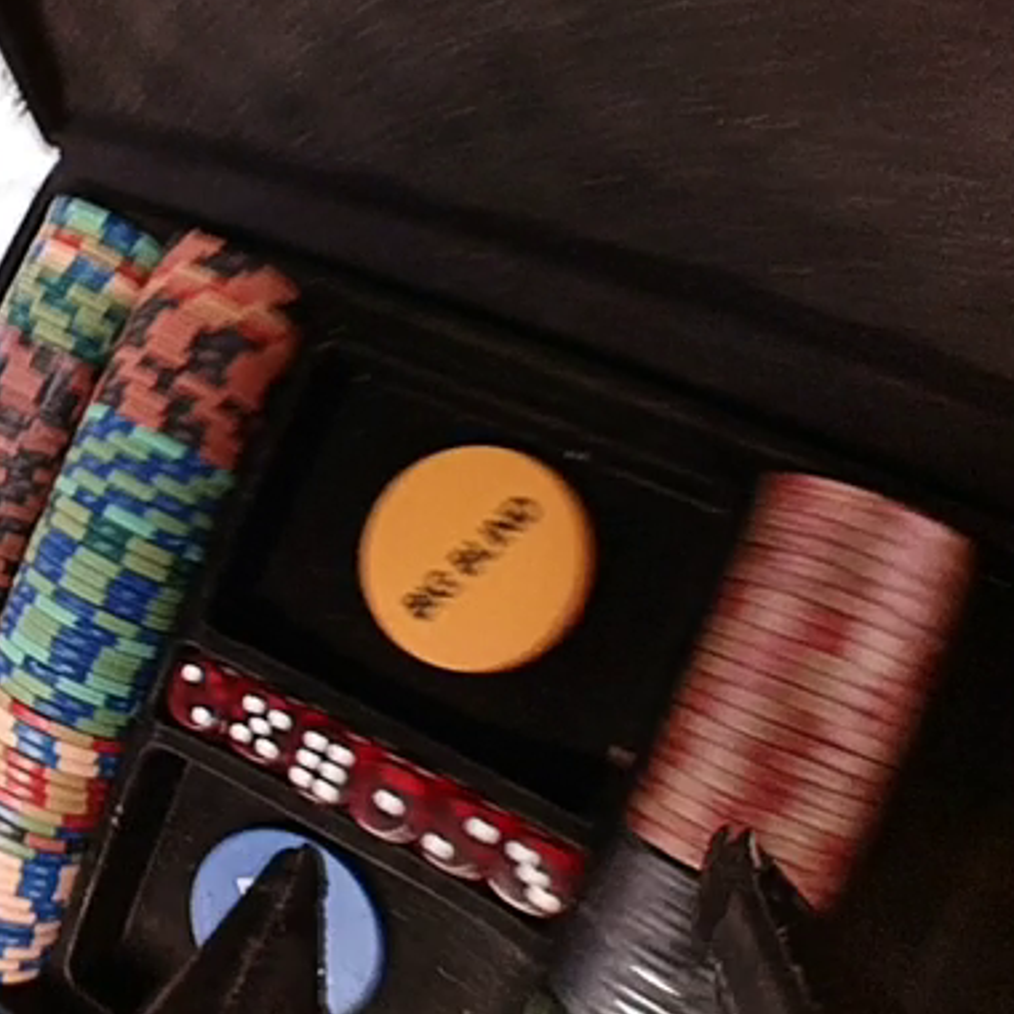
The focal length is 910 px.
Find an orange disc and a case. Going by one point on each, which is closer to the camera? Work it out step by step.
Orange disc: at (478, 535), depth ≈ 19.1 cm
Case: at (692, 145), depth ≈ 14.3 cm
Compare the depths: 14.3 < 19.1
Closer to the camera: case
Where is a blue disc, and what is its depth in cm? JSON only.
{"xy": [353, 940], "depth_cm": 17.4}
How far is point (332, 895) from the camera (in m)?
0.177
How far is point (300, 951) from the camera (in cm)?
7.9
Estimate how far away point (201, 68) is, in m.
0.184
